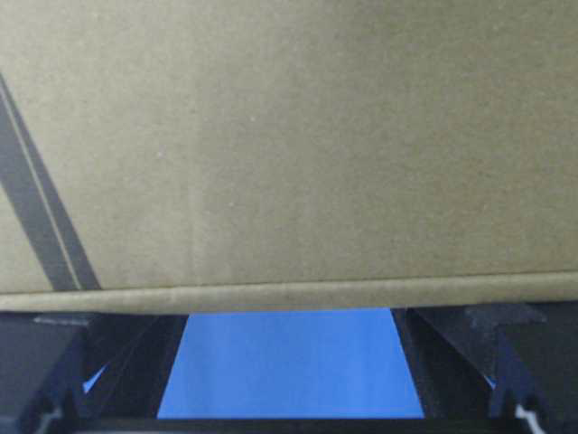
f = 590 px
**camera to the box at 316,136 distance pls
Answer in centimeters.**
8.5 centimeters

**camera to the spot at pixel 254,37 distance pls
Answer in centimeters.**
7.9 centimeters

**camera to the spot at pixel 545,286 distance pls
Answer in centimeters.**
9.6 centimeters

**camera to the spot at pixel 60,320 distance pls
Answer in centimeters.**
9.6 centimeters

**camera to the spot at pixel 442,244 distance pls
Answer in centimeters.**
9.4 centimeters

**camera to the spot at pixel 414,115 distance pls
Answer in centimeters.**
8.4 centimeters

